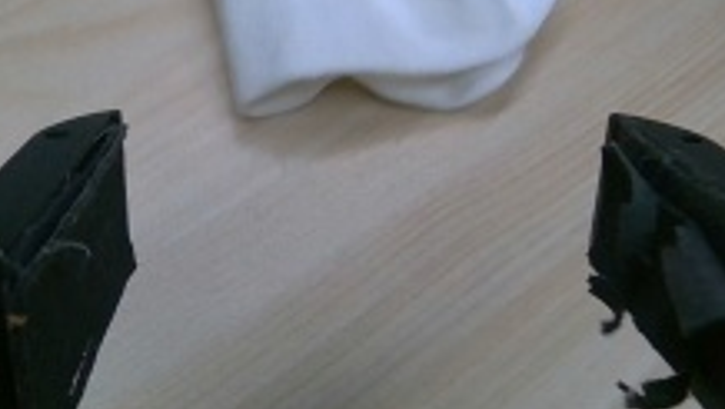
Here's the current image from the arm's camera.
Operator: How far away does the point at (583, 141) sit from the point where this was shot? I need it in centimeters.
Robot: ~18.0 cm.
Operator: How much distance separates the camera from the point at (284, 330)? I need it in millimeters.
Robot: ~149 mm.
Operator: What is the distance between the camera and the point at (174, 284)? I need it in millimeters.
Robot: ~150 mm.
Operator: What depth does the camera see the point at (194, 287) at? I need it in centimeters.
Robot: ~15.0 cm.
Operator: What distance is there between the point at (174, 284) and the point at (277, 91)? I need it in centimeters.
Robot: ~5.0 cm.
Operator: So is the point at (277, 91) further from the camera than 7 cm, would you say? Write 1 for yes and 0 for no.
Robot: 1
